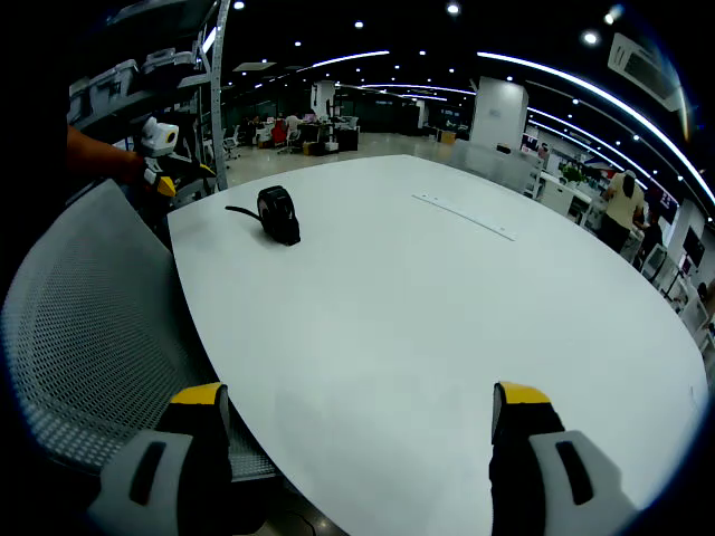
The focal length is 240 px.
Query: What's the straight distance from the tape measure at (x=277, y=213) over to point (x=547, y=369)? A rough figure will do.
Result: 46 cm
Query: Would you say point (x=426, y=328) sits under 21 cm away from the camera? Reply YES or NO.
Result: NO
Query: Give the 3D distance separating point (x=255, y=174) and point (x=478, y=279). A rough figure will do.
Result: 388 cm
Query: What distance is point (x=394, y=185) from the camera at? A rough figure will do.
Result: 68 cm
Query: How far from the camera would you say the tape measure at (x=277, y=213) is? A rough figure will do.
Result: 36 cm
Query: What's the distance between point (x=302, y=292) and point (x=426, y=328)? A rough figure will do.
Result: 16 cm
